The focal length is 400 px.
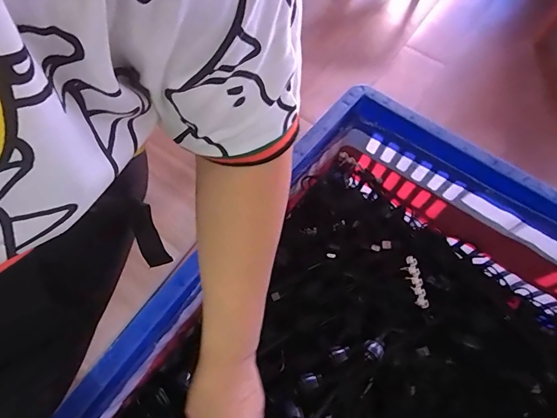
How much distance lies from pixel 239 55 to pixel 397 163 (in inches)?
20.45

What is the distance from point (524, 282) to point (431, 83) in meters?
0.697

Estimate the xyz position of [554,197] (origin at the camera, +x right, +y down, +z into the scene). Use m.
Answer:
(0.364, -0.016, 0.570)

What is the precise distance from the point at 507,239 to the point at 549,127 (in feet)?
3.172

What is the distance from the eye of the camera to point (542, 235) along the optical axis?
61.6cm

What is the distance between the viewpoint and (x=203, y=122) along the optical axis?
25.0 cm

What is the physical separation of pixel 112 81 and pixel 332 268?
49.3cm

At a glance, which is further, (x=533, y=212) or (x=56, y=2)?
(x=533, y=212)

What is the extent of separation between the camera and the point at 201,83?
210 mm

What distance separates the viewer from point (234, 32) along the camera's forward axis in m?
0.189

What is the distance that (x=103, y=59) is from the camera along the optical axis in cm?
15.5

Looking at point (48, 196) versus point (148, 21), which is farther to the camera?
point (48, 196)

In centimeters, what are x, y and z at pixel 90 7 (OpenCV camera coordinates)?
(-6.5, -6.9, 13.2)

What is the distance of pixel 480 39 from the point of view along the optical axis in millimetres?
1372

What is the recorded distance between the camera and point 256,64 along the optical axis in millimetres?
219

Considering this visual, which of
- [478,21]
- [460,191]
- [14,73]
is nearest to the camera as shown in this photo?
[14,73]

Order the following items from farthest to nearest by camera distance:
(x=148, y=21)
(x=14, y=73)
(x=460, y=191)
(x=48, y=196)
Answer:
(x=460, y=191) → (x=48, y=196) → (x=148, y=21) → (x=14, y=73)

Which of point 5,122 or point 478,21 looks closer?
point 5,122

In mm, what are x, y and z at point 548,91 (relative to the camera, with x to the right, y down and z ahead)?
(912, -399, 1452)

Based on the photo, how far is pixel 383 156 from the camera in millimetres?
687

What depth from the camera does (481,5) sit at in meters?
1.477

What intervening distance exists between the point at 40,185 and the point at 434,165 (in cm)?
58.1

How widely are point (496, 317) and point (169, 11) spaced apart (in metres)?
0.598
